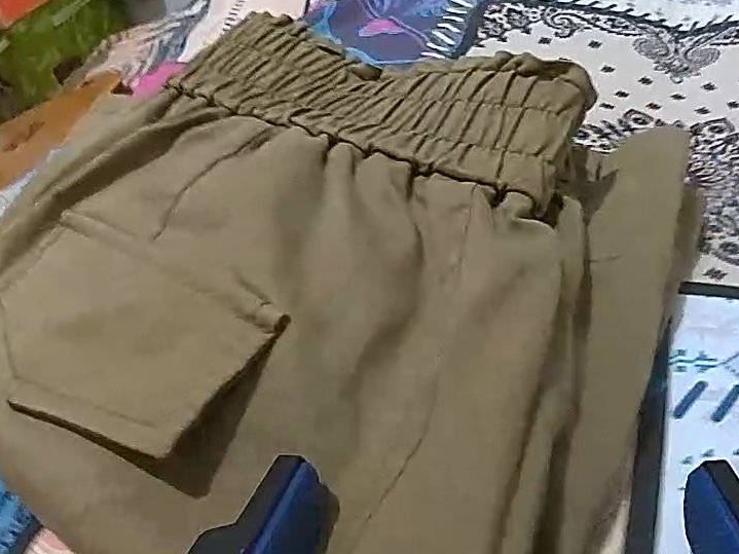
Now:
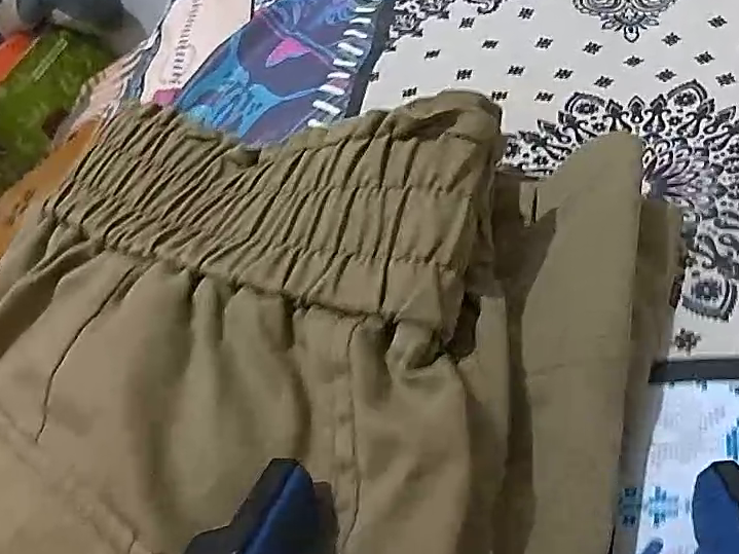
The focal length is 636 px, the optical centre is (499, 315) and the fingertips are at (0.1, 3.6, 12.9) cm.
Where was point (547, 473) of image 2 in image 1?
[605, 324]
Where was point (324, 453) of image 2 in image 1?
[437, 264]
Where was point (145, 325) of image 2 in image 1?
[285, 164]
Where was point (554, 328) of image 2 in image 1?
[613, 238]
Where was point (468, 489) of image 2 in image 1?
[557, 300]
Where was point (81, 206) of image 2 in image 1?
[211, 82]
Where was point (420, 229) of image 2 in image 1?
[533, 135]
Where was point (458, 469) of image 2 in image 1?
[553, 282]
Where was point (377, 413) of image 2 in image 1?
[486, 241]
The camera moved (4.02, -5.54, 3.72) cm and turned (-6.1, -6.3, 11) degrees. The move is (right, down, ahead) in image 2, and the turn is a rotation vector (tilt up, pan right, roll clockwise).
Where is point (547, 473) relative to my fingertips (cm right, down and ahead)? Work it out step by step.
Same point in image 1: (605, 324)
Lens distortion: small
With the camera's turn undone = (605, 324) rotated by (6.1, 6.3, -11) degrees = (672, 228)
Shift in y = 228 - 473 = -245 px
Pixels from centre = 228 - 315 = -87 px
Depth = (focal length * move down - pixels from centre * move ahead) / shift = (636 * (-5.54) - (-87) * 3.72) / (-245) = (-3523.44 - (-323.64)) / (-245) = -3199.8 / (-245) = 13.1 cm
Right of the camera = (x - centre x) * depth / focal length = (547 - 499) * 13.1 / 636 = 1.0 cm
Down from the camera = (y - centre y) * depth / focal length = (473 - 315) * 13.1 / 636 = 3.3 cm
From the fingertips = (right, down, depth) - fingertips = (1.0, 3.3, 13.1) - (0.1, 3.6, 12.9) = (0.9, -0.3, 0.2) cm
If I closed now, would that point be between the fingertips? yes
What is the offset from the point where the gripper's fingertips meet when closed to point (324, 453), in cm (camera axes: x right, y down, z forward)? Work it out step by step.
Same point in image 1: (437, 264)
Lens distortion: small
With the camera's turn undone = (437, 264) rotated by (6.1, 6.3, -11) degrees = (491, 202)
Shift in y = 202 - 453 = -251 px
Pixels from centre = 202 - 315 = -113 px
Depth = (focal length * move down - pixels from centre * move ahead) / shift = (636 * (-5.54) - (-113) * 3.72) / (-251) = (-3523.44 - (-420.36)) / (-251) = -3103.08 / (-251) = 12.4 cm
Right of the camera: about -3.6 cm
Down from the camera: about 2.8 cm
From the fingertips = (right, down, depth) - fingertips = (-3.6, 2.8, 12.4) - (0.1, 3.6, 12.9) = (-3.7, -0.8, -0.5) cm
If I closed now, would that point be between the fingertips? maybe
